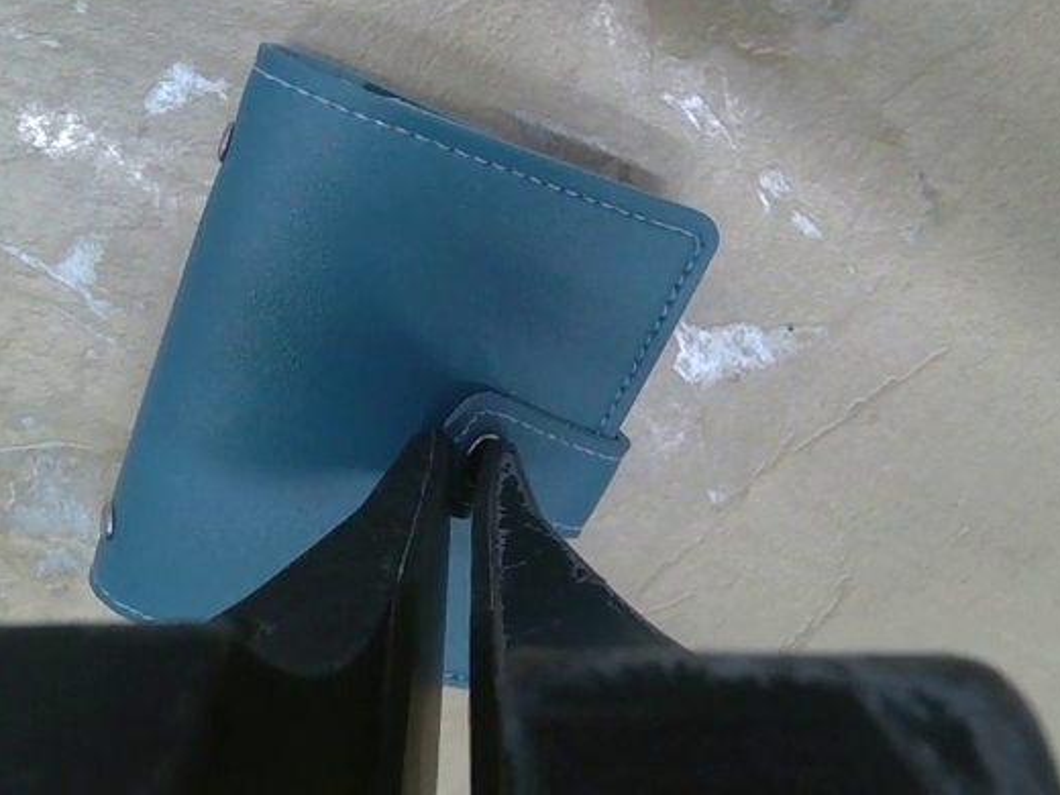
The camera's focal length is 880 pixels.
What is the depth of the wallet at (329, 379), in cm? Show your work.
Real size ≈ 7.8 cm
Opposite edges: (170, 316), (604, 489)
Size in pixels = √((604 - 170)² + (489 - 316)²) = 467 px
Distance = focal length × real size / size in pixels = 880 × 7.8 / 467 = 14.7 cm
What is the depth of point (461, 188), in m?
0.132
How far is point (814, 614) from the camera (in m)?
0.199
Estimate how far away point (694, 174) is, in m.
0.154
